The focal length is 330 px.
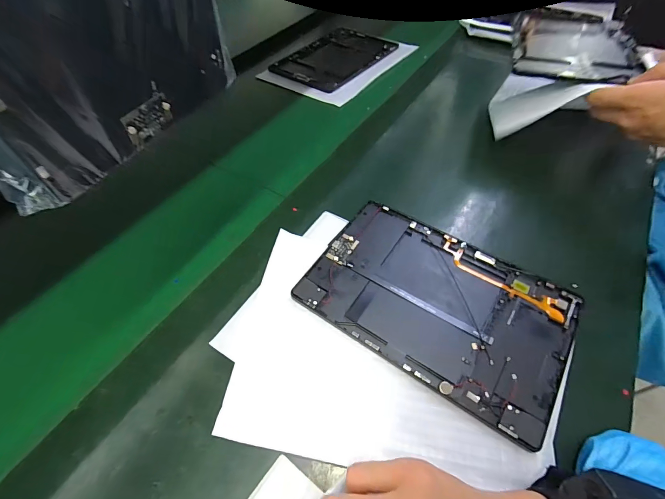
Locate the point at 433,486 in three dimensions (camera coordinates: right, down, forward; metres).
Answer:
(0.056, 0.131, 0.185)

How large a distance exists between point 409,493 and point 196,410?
0.594 ft

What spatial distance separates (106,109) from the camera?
20.5 centimetres

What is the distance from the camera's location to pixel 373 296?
1.084 ft

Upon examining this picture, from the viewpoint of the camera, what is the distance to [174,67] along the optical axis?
233 millimetres

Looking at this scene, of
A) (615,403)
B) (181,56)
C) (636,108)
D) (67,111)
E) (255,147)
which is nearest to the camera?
(67,111)

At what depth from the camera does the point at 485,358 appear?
0.291m

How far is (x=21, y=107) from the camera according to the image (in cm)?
16.6

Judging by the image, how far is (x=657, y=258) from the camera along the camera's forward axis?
51.6 cm

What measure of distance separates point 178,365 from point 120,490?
9.3cm

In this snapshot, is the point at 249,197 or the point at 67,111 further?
the point at 249,197

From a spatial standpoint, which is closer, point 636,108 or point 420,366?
point 420,366

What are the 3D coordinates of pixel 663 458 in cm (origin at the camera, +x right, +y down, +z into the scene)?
(20.9, 13.2, 21.3)

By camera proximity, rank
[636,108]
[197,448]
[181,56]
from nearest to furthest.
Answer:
[181,56] → [197,448] → [636,108]

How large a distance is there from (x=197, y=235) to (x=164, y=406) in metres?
0.189

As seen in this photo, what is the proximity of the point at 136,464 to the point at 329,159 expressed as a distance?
1.286ft

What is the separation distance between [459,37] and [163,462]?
86.5cm

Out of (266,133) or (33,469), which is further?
(266,133)

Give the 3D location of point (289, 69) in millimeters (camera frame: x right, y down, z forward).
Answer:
(-83, -348, 651)

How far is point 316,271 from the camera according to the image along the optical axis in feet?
1.129

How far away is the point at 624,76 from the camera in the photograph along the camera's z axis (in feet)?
1.355

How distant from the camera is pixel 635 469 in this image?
215 mm

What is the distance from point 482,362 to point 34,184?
0.345 m
